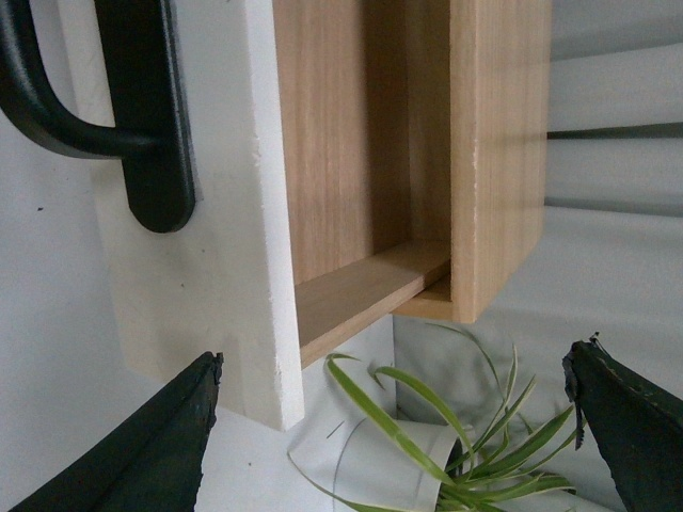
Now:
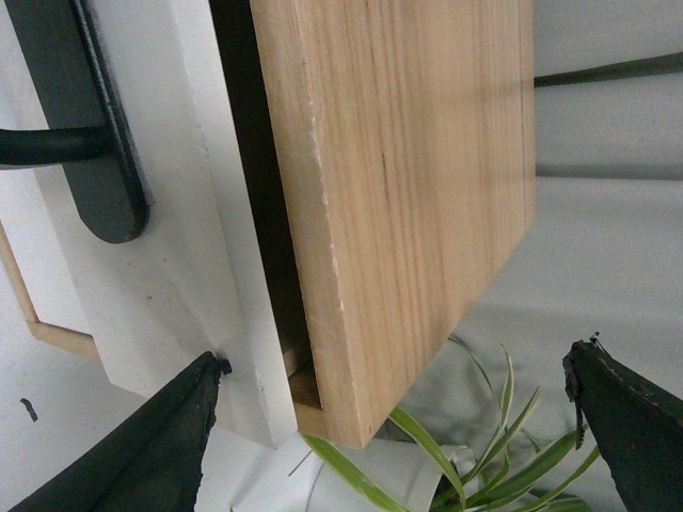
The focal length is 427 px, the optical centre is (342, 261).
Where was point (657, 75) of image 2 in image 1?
[634, 139]
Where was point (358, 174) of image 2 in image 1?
[483, 177]
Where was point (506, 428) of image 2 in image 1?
[506, 409]
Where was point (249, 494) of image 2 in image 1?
[299, 444]
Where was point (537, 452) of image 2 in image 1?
[529, 434]
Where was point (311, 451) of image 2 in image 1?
[345, 417]
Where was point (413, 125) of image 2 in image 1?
[499, 156]
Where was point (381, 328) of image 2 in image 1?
[482, 261]
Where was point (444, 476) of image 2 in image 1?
[458, 441]
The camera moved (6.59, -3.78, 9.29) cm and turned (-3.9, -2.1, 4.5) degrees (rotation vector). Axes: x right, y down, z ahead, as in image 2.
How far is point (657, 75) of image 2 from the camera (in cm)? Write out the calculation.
Match in image 1: (634, 139)
Lens distortion: small
Without the rotation = (634, 139) rotated by (3.9, 2.1, -4.5) degrees = (653, 79)
Parallax in x = 653 − 657 = -4 px, too small to triangulate
Depth ≈ 28.5 cm
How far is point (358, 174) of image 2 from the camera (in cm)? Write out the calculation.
Match in image 1: (483, 177)
Lens distortion: small
Without the rotation = (483, 177) rotated by (3.9, 2.1, -4.5) degrees = (495, 133)
Parallax in x = 495 − 358 = 137 px
Pixels from centre = 495 − 342 = 153 px
Depth = (focal length × move right − pixels from centre × move ahead) ÷ parallax = (427 × 6.59 − 153 × 9.29) ÷ 137 = (2813.93 − 1421.37) ÷ 137 = 1392.56 ÷ 137 = 10.2 cm
